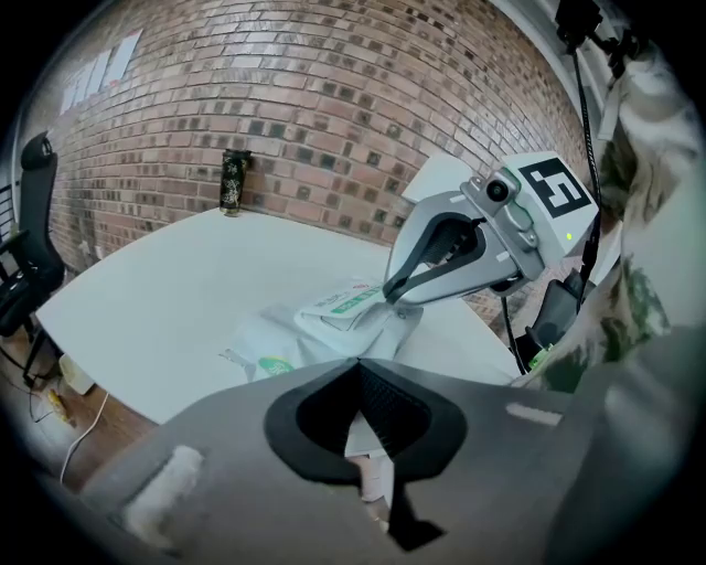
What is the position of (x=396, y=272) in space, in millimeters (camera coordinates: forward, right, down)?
(115, 30, -5)

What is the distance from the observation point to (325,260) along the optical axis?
37.0 centimetres

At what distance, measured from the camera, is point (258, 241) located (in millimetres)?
344

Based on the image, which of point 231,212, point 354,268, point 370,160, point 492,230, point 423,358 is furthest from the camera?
point 370,160

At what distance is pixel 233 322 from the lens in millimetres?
162

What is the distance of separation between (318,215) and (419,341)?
50.5 cm

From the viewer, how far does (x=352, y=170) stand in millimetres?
494

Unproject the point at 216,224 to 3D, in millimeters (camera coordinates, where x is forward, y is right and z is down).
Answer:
(347, -351, -142)

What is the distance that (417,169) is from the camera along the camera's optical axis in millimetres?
511

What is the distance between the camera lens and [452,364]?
21.5 centimetres

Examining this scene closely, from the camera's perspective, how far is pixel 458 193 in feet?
0.41

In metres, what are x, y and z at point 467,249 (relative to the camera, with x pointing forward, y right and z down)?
(0.142, 0.110, -0.029)

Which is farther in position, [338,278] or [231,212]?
[231,212]

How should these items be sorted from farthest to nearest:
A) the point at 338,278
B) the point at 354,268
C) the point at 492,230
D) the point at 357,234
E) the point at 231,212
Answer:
the point at 357,234 > the point at 231,212 > the point at 354,268 > the point at 338,278 > the point at 492,230

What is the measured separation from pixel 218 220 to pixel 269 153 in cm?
26.6

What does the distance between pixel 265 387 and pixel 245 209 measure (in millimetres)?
629

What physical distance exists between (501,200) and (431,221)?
60 mm

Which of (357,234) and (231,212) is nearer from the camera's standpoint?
(231,212)

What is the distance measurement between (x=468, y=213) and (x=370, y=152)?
50.9 cm

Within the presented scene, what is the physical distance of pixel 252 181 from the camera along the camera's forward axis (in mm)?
461

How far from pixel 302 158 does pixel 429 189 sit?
15.75 inches

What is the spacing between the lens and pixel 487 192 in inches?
4.04
